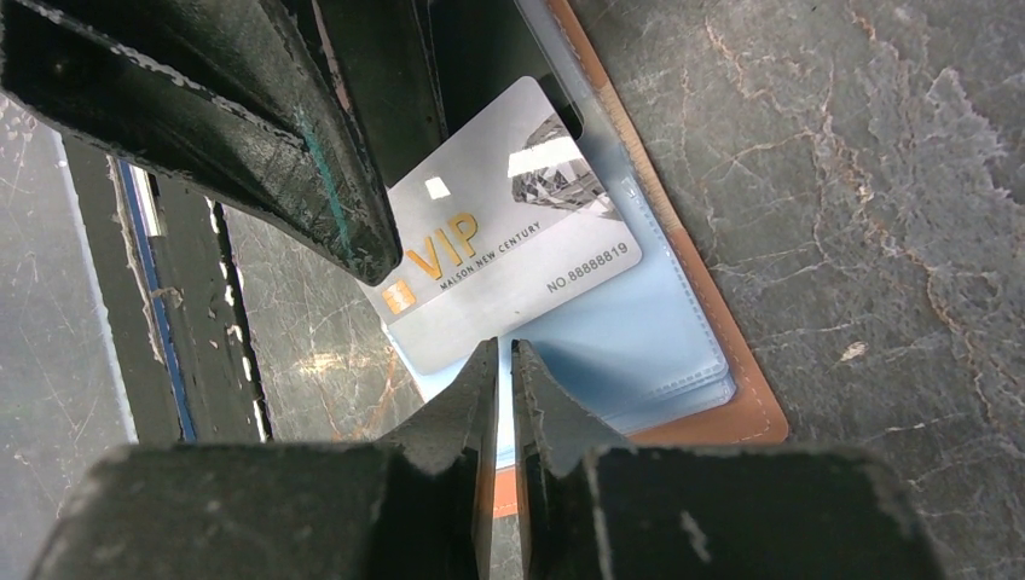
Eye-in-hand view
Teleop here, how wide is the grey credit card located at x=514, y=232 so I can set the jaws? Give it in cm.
Edge to edge, the grey credit card located at x=514, y=232 spans 5.3cm.
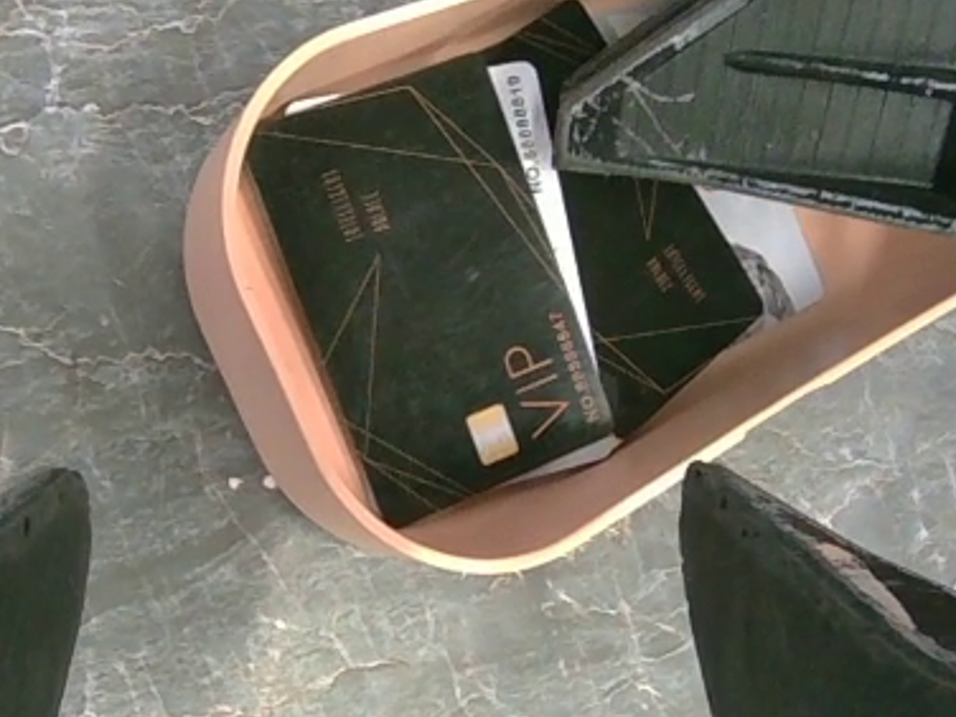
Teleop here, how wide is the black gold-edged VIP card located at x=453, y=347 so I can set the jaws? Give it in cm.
Edge to edge, the black gold-edged VIP card located at x=453, y=347 spans 5.3cm.
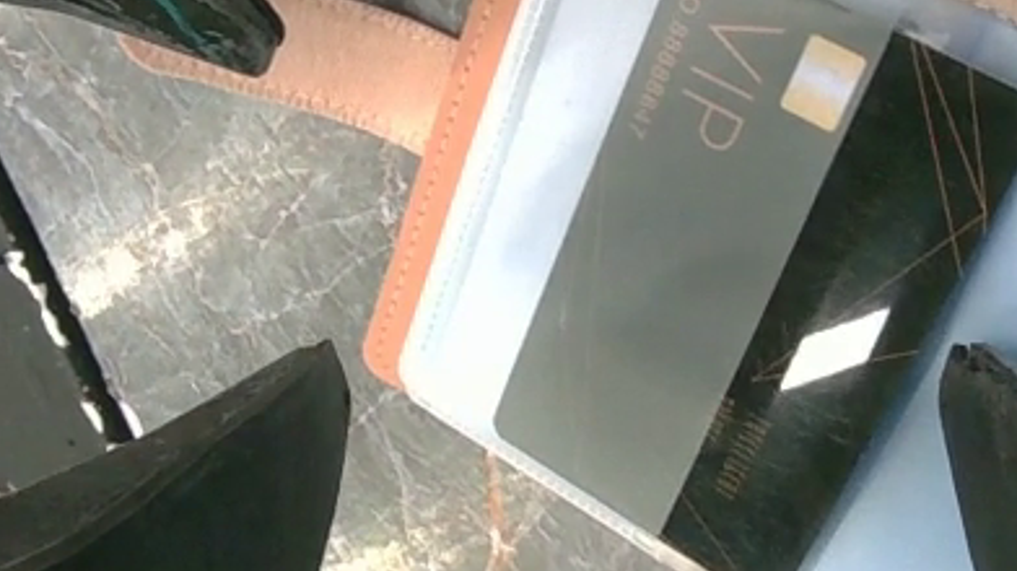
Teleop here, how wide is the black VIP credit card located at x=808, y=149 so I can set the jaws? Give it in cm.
Edge to edge, the black VIP credit card located at x=808, y=149 spans 5.5cm.
